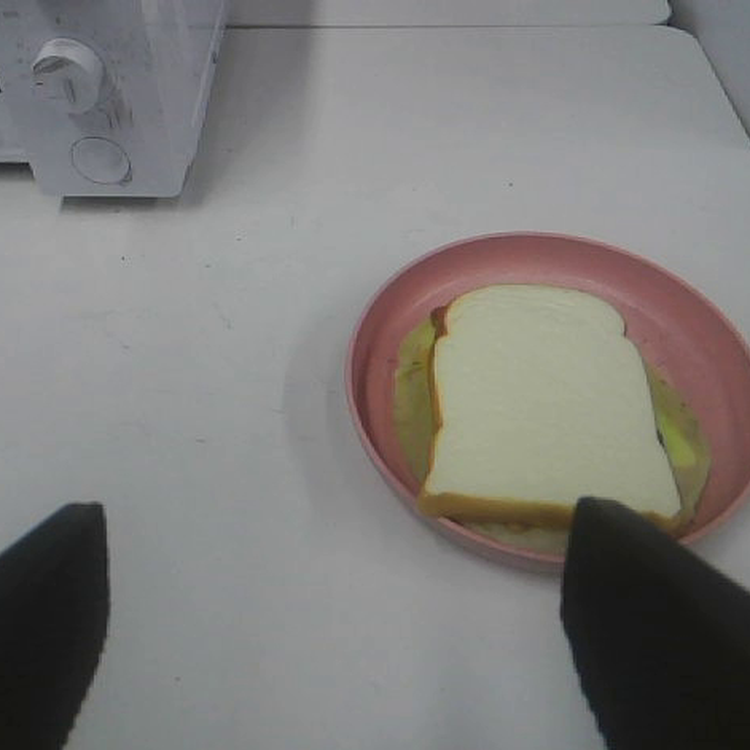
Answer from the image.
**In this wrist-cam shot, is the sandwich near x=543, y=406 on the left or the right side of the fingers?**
right

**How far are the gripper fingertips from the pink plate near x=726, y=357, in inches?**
approx. 14.2 inches

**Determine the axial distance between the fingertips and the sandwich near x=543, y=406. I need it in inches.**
approx. 9.0 inches

